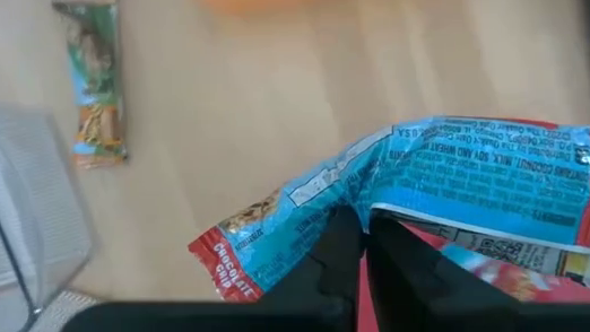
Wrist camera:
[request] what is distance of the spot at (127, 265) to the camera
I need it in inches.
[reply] 12.8 in
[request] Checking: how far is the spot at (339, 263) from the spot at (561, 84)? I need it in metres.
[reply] 0.364 m
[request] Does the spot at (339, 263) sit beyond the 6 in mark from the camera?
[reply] no
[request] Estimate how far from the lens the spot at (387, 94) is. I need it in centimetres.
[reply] 31.8 cm
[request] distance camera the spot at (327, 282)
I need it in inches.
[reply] 2.4 in
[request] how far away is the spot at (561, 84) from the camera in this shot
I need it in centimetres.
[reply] 32.4 cm
